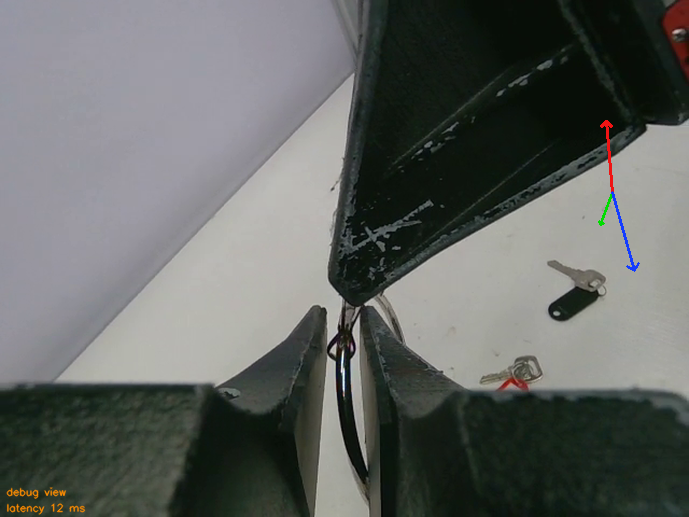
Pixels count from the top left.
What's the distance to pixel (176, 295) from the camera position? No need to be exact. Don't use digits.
six hundred twenty-five millimetres

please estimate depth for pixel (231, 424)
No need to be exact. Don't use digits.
forty-two millimetres

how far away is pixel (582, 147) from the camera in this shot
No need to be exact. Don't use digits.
ninety-four millimetres

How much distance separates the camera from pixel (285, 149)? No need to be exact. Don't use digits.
seven hundred fifty-five millimetres

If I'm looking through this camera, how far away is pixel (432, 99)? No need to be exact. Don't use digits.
ninety-five millimetres

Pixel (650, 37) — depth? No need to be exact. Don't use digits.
seventy-five millimetres

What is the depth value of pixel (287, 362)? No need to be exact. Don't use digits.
ninety-three millimetres

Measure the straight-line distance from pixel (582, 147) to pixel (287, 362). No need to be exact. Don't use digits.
eighty-two millimetres

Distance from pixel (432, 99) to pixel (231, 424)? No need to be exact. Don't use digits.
eighty-one millimetres

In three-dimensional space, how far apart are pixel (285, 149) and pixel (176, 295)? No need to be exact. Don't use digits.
three hundred eighteen millimetres

